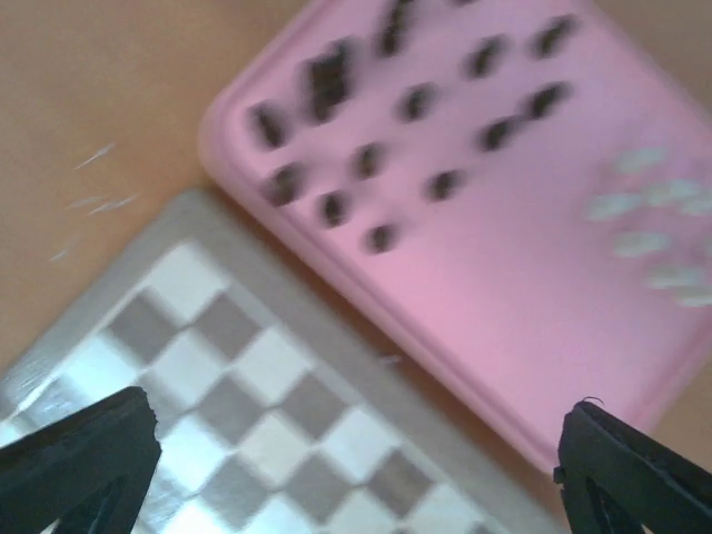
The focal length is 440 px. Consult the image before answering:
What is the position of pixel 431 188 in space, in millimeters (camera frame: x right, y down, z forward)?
(44, -46, 256)

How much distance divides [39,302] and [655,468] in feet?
0.932

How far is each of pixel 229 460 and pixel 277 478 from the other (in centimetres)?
2.6

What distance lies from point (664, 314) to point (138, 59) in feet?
1.143

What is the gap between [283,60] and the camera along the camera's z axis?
0.824 ft

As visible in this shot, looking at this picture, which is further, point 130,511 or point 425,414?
point 425,414

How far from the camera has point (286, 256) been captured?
0.812 ft

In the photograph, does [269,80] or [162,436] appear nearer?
[162,436]

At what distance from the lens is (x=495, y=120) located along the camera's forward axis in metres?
0.260

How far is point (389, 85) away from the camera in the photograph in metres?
0.255

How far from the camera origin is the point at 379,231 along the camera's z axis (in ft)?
0.824

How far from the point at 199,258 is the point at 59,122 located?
0.383ft

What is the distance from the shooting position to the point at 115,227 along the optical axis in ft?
0.802

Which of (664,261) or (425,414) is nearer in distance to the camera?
(425,414)

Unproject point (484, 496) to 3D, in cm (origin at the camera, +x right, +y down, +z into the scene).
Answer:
(6.9, 12.4, 23.3)

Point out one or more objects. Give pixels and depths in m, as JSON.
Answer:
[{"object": "pink rounded rectangular tray", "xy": [523, 323], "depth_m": 0.258}]

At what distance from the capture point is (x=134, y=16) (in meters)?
0.249

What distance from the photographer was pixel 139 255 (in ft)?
0.752
